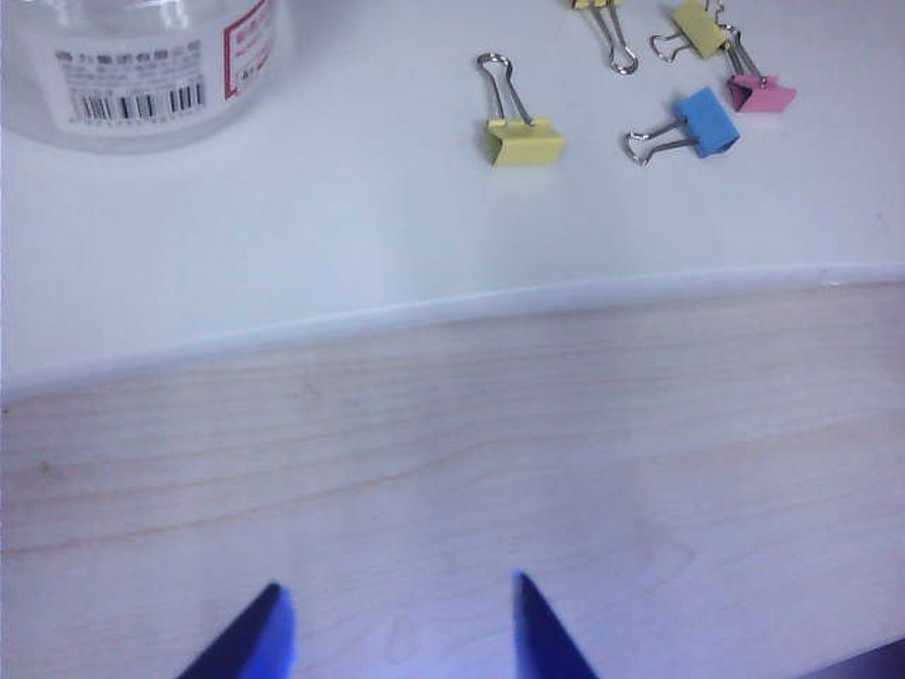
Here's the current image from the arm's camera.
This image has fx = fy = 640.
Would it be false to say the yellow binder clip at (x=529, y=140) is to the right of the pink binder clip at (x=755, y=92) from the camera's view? yes
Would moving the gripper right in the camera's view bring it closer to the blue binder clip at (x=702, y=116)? yes
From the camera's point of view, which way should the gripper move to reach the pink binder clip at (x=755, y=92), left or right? right
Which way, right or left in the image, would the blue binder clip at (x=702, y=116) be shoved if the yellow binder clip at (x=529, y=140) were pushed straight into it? right
